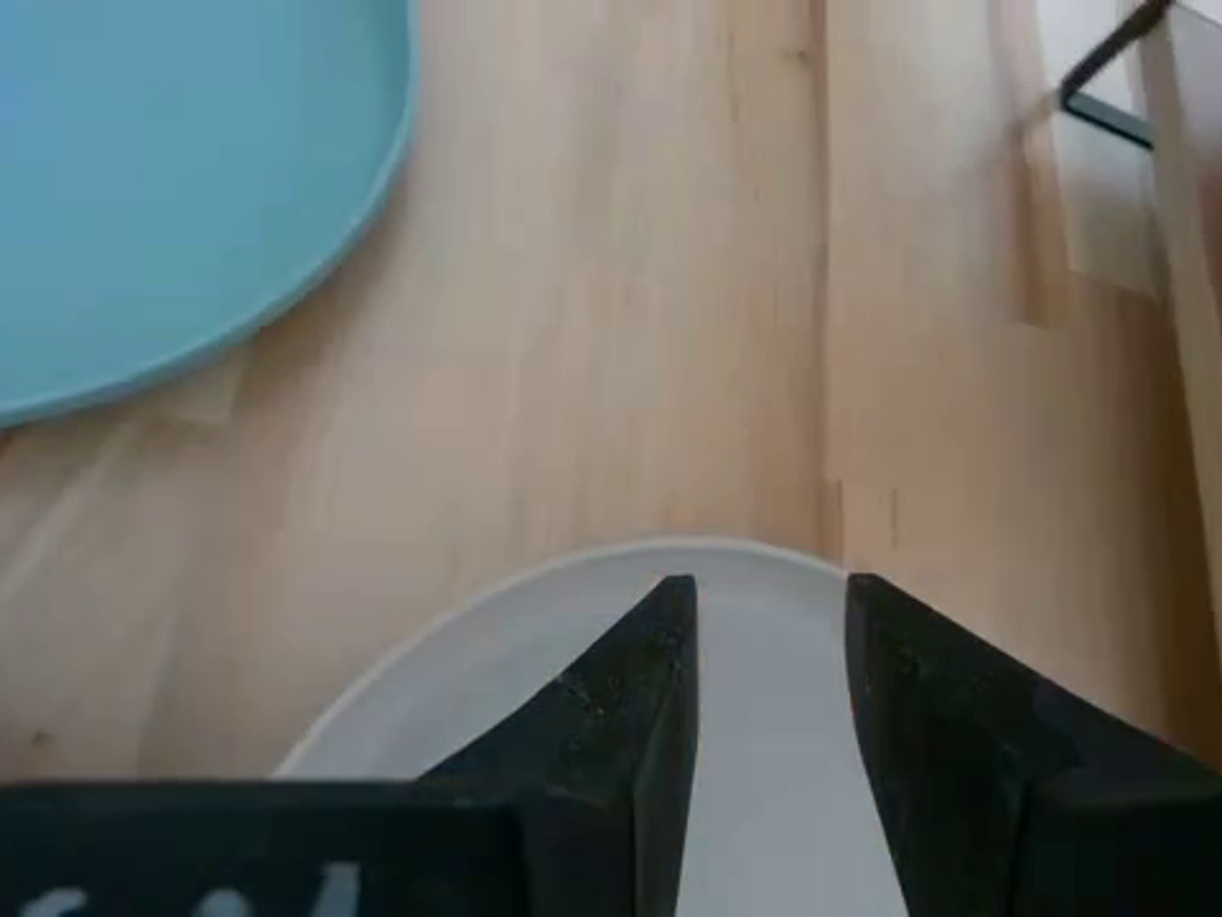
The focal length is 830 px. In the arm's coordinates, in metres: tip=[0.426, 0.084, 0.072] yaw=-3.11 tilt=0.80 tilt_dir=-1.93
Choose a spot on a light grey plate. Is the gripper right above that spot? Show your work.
Light grey plate: at (759, 668)
Spot straight below the gripper: (617, 673)
Error right in the picture: about 0.034 m
Error up in the picture: about 0.003 m
Picture right, in the arm's axes = (cos(yaw), sin(yaw)) = (cos(-3.11), sin(-3.11)) = (-1.000, -0.032)
Picture up, in the arm's axes = (-sin(yaw), cos(yaw)) = (0.032, -1.000)
Move = error right * picture right + error up * picture up = 0.034 * (-1.000, -0.032) + 0.003 * (0.032, -1.000) = (-0.034, -0.004) m
Goal = tip + move = (0.426, 0.084) + (-0.034, -0.004) = (0.392, 0.080) m
Length of the move = sqrt((-0.034)^2 + (-0.004)^2) = 0.034 m
Lined up (within 0.02 m)? 0.034 >= 0.02, so no
